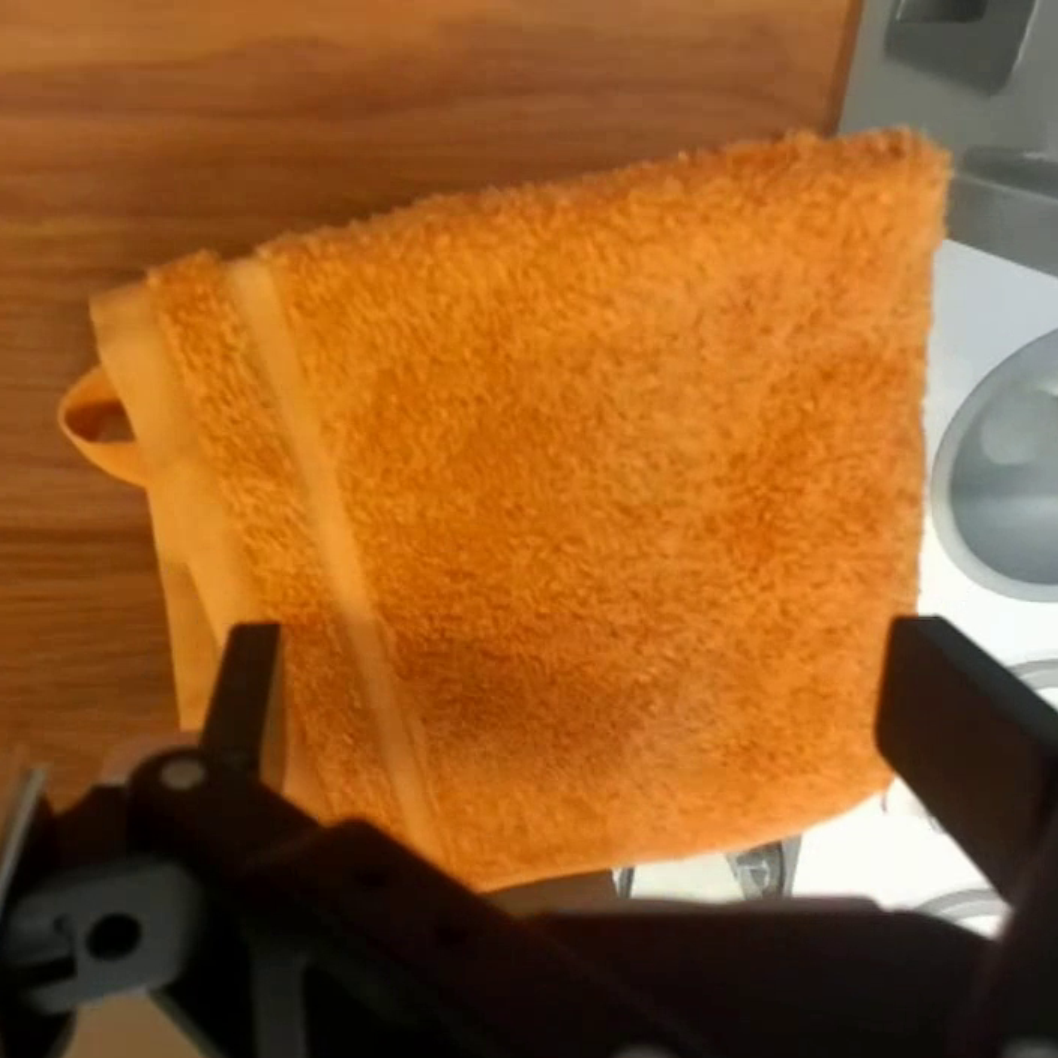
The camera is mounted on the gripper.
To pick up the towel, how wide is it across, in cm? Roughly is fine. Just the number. 19
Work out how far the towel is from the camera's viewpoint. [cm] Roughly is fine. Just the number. 25
